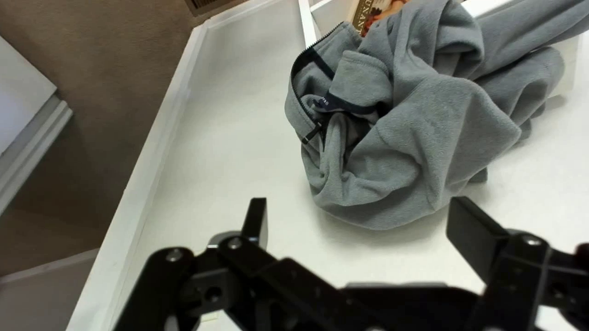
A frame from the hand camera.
Question: Give me the depth of the cloth at (414, 133). Round it.
Answer: ~35 centimetres

Question: As seen in the photo, which lies farther from the camera: point (326, 219) or point (15, 174)?
Answer: point (15, 174)

Question: Along the viewing direction, how far away is point (513, 307)? Round it.
Answer: ~8 centimetres

Question: Estimate depth: point (317, 303). Round it.
Answer: ~8 centimetres

